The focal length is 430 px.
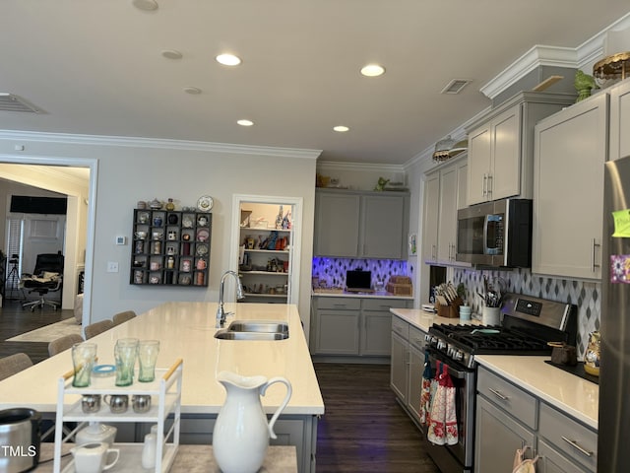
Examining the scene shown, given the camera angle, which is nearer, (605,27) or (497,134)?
(605,27)

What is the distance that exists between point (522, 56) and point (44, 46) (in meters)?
3.06

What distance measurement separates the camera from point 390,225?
5.87 metres

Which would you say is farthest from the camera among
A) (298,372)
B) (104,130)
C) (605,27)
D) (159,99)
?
(104,130)

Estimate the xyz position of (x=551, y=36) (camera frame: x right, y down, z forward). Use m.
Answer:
(1.35, -1.14, 2.46)

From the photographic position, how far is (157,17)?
7.82 feet

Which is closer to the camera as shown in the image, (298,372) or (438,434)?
(298,372)

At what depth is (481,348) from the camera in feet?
8.07

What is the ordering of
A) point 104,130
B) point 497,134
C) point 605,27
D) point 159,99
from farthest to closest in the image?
1. point 104,130
2. point 159,99
3. point 497,134
4. point 605,27

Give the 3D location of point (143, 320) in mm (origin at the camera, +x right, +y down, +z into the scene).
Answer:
(-1223, 599, 3070)

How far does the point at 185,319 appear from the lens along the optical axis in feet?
10.5

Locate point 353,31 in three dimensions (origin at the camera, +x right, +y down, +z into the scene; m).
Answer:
(0.22, -1.17, 2.46)

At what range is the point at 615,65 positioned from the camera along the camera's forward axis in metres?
2.04

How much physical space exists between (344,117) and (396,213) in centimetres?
221

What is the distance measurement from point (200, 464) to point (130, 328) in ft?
5.61

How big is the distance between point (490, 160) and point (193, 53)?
2071mm

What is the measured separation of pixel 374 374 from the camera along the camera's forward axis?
16.8 feet

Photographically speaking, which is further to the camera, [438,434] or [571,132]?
[438,434]

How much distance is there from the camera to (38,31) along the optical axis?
2604 mm

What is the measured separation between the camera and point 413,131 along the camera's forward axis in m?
4.38

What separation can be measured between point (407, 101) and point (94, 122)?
320cm

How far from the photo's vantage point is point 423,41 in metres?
2.55

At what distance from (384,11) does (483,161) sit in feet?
4.09
